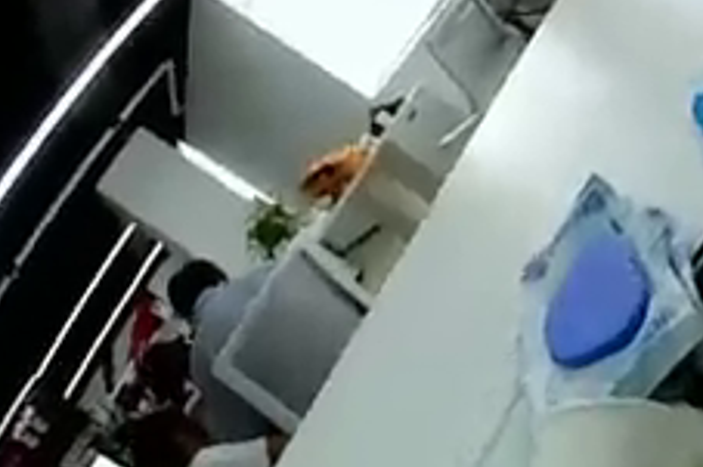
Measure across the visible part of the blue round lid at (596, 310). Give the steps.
Real size ≈ 8.1 cm
Edge pixels: (567, 366), (630, 248)
Size in pixels = √((630 - 567)² + (366 - 248)²) = 134 px
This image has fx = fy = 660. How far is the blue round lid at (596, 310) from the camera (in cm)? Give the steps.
Distance = focal length · real size / size in pixels = 660 · 8.1 / 134 = 39.9 cm
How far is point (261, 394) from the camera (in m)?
1.615
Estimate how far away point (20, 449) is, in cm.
345.4
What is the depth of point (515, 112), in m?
1.028
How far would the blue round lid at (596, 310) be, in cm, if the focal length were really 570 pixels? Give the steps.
Distance = focal length · real size / size in pixels = 570 · 8.1 / 134 = 34.5 cm
